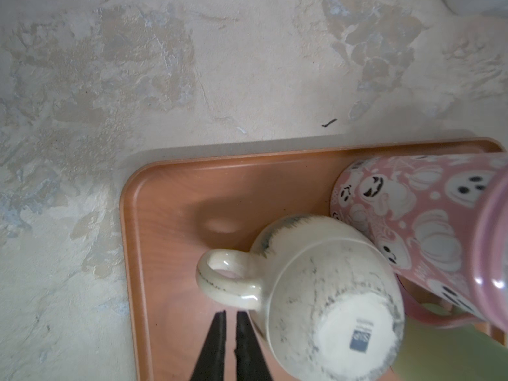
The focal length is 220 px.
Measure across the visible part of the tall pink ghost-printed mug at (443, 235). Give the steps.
True span ≈ 12.0 cm
Edges: (443, 155), (443, 327)
Apparent span = 327 - 155 = 172 px
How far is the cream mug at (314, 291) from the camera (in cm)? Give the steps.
True span ≈ 8.7 cm
Edges: (265, 343), (365, 237)
Apparent span = √((365 - 265)² + (343 - 237)²) = 146 px
Distance = focal length · true span / apparent span = 220 · 8.7 / 146 = 13.1 cm
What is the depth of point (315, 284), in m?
0.119
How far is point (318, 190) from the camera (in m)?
0.207
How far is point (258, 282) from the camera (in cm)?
13.7
